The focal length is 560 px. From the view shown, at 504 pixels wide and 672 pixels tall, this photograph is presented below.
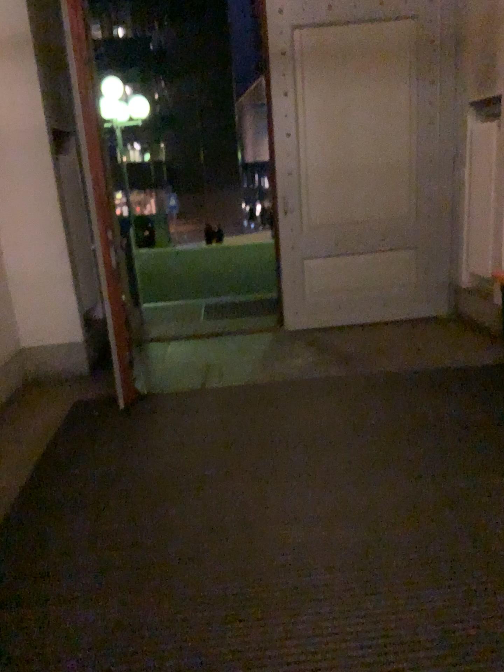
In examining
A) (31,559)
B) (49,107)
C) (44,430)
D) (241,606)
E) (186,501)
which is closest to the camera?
(241,606)

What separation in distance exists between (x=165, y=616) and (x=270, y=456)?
1.16m

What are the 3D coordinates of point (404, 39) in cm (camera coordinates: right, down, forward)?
(122, -231, 450)

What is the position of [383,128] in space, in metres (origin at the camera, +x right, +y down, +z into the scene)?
(1.10, -1.66, 4.69)

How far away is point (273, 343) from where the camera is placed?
4883 millimetres

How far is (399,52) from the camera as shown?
4527mm

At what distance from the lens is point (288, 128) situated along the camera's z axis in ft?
15.3

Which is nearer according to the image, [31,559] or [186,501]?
[31,559]

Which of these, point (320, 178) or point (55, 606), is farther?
point (320, 178)

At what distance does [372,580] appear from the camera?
207 centimetres

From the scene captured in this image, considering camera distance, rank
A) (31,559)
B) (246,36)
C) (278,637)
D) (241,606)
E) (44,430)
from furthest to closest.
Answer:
(246,36), (44,430), (31,559), (241,606), (278,637)

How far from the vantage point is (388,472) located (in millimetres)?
2775

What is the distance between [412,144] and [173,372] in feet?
8.96

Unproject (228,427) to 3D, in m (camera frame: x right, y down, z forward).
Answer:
(-0.14, 0.60, 3.39)

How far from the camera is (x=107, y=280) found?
136 inches

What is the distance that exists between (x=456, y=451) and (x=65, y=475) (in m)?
2.05

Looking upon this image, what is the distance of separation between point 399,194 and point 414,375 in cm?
173

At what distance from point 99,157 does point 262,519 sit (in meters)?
2.23

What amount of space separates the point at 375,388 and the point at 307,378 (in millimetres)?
518

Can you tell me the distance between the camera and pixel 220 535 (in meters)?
2.39

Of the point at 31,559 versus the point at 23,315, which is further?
the point at 23,315

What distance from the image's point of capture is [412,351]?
4.42 m

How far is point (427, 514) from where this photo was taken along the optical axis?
243 centimetres
